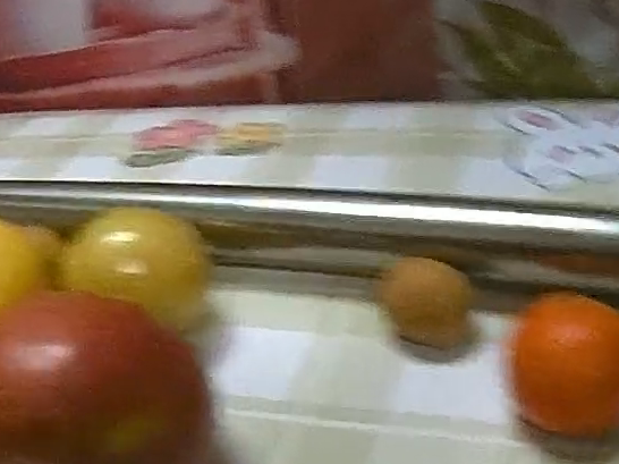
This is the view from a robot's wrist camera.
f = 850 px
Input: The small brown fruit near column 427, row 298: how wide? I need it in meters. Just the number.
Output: 0.034
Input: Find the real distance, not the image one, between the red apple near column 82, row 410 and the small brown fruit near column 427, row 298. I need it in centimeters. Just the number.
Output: 12.1
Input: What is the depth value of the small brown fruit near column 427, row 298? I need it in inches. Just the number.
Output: 10.6
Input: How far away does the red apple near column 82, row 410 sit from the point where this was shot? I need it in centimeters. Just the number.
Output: 20.9
